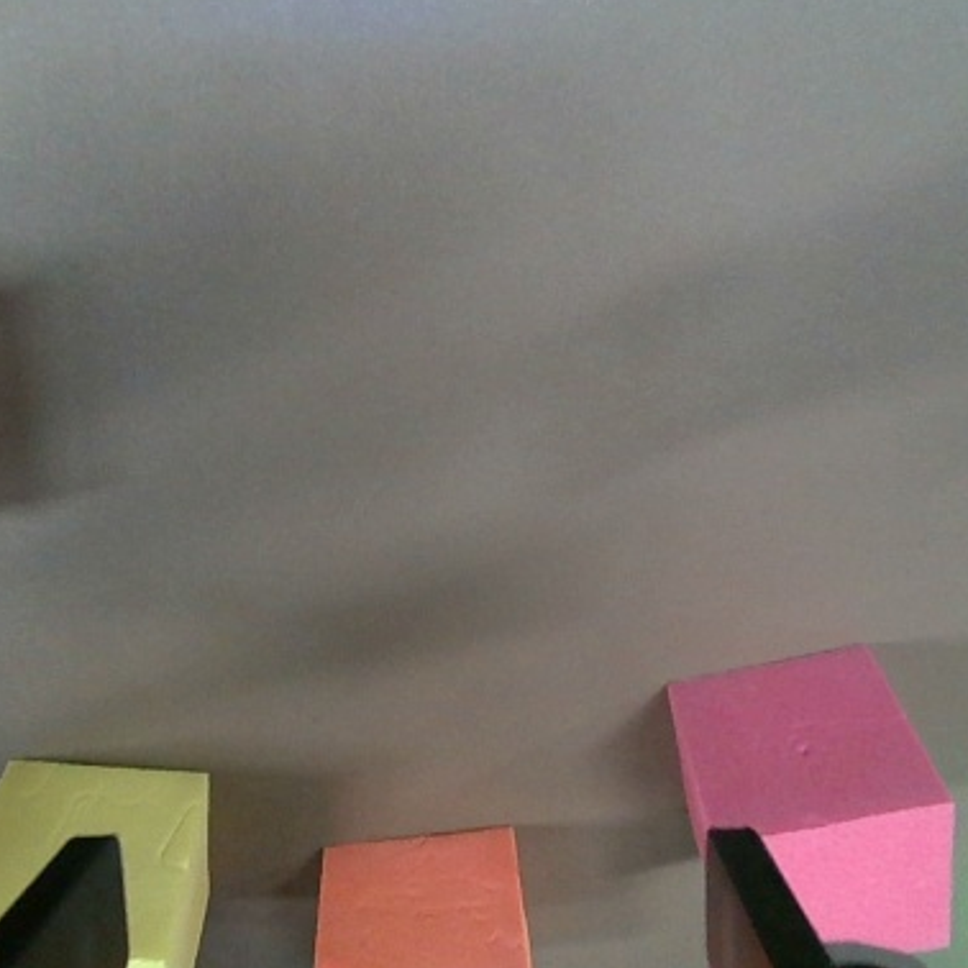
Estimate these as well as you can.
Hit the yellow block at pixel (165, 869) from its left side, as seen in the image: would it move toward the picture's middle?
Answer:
yes
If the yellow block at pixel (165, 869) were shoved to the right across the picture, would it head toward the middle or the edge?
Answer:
the middle
